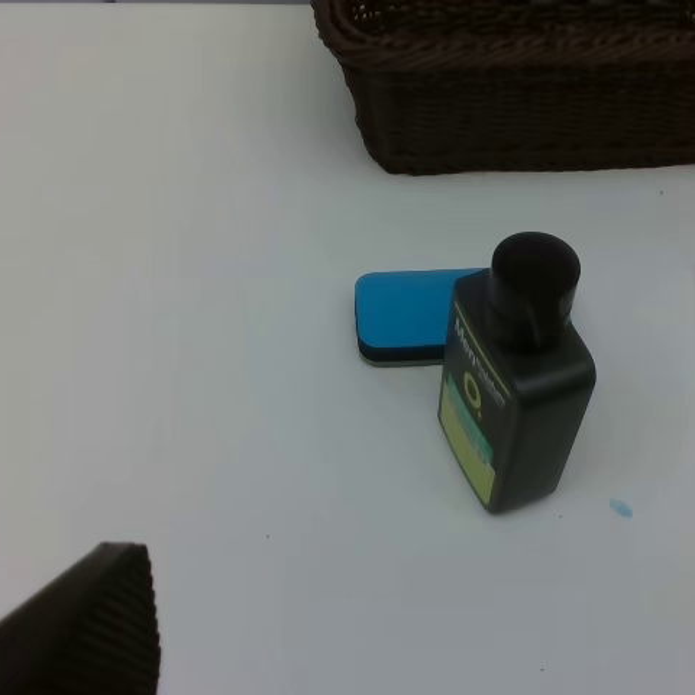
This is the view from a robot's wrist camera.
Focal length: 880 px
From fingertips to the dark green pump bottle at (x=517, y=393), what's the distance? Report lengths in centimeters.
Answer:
20.3 cm
